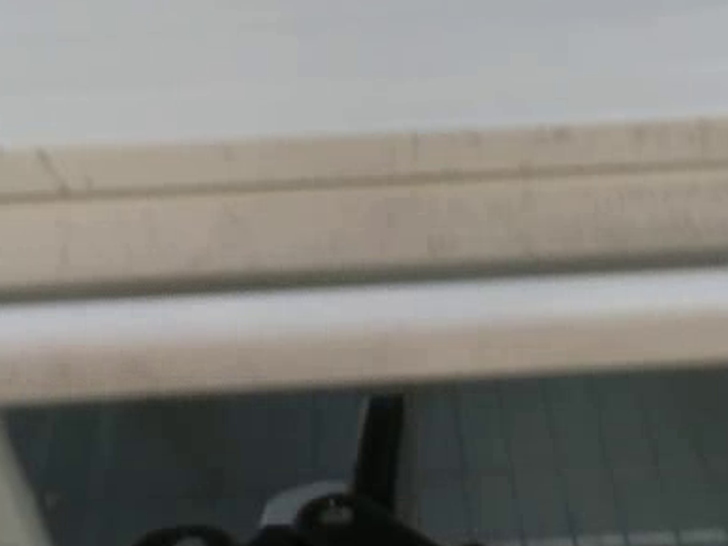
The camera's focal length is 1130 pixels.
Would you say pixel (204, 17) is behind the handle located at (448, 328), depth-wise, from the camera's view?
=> Yep
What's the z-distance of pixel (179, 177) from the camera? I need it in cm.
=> 31.9 centimeters or so.
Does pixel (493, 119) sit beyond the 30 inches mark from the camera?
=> Nope
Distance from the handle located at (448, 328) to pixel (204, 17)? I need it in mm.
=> Approximately 130 millimeters.
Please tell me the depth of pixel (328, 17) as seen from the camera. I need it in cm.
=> Estimated at 35.3 centimeters.
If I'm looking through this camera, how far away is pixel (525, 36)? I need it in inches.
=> Pixel (525, 36) sits about 13.4 inches away.
